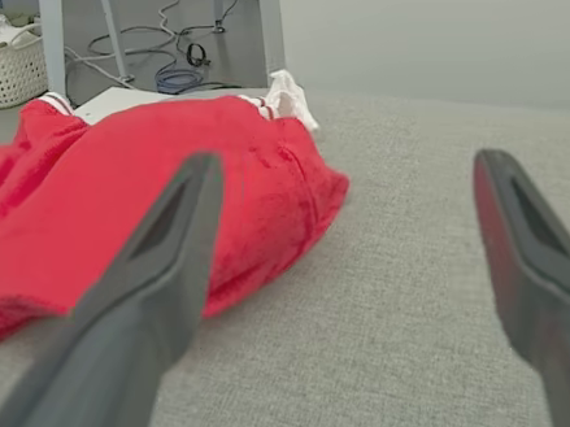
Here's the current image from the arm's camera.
The spot at pixel (257, 155) is at a depth of 30 cm.
The spot at pixel (334, 393) is at a depth of 27 cm.
The spot at pixel (455, 366) is at a depth of 28 cm.
